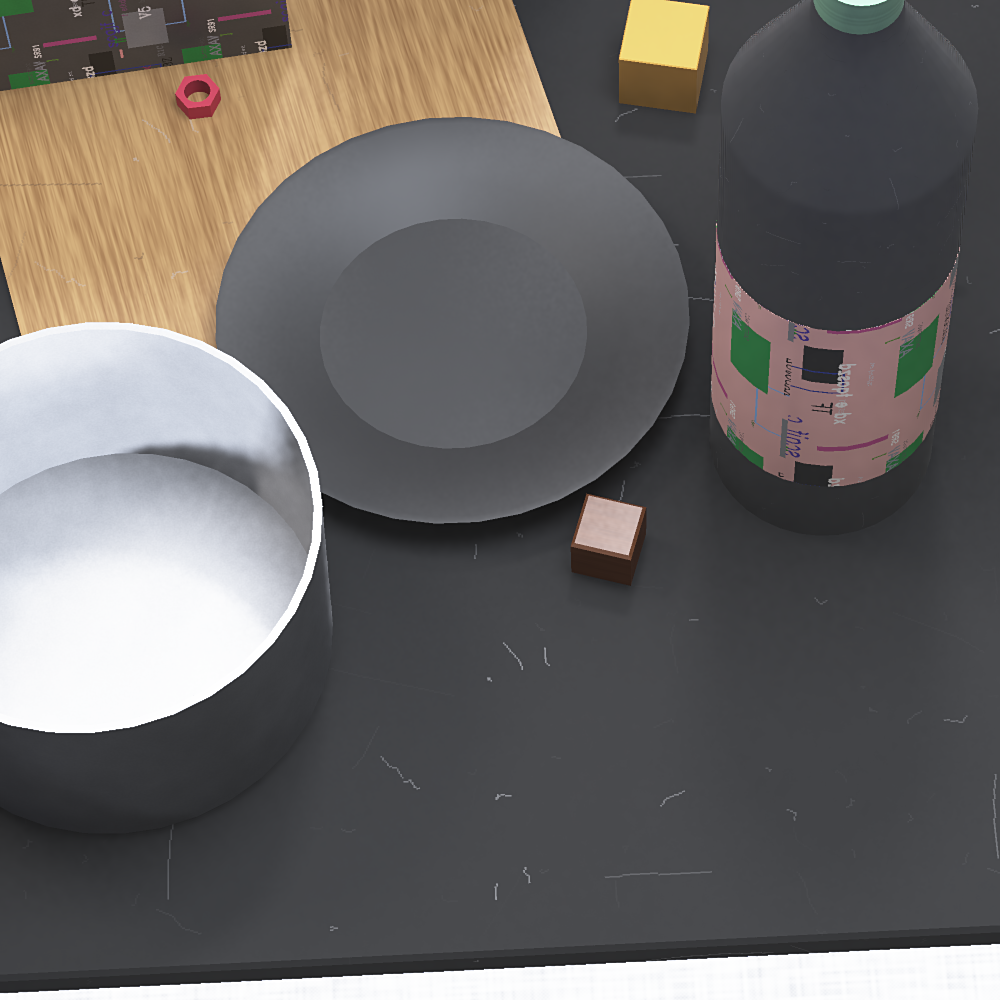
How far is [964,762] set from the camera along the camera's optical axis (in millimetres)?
1470

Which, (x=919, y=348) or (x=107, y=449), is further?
(x=107, y=449)

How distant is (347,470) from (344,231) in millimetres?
114

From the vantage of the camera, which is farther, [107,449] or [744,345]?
[107,449]

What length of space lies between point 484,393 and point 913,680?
0.207 metres

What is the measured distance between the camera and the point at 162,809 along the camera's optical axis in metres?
1.450

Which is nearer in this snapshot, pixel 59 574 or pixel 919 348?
pixel 919 348

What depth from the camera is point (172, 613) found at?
150.3 cm

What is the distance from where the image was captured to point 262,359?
154.5 centimetres

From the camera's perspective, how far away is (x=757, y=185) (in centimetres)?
132.5

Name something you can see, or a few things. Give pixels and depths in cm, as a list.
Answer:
- nut (198, 86): 162.0 cm
- block (663, 54): 158.9 cm

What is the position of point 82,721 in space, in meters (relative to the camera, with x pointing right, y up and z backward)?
(-0.159, -0.084, -1.482)

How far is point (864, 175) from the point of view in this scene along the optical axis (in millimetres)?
1306

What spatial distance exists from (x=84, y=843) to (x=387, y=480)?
0.606 ft

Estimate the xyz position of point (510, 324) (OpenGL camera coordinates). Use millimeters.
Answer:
(4, 70, -1560)

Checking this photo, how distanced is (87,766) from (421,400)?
0.227m

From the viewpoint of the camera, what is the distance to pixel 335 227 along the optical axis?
157.8cm

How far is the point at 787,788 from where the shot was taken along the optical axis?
146.7 centimetres
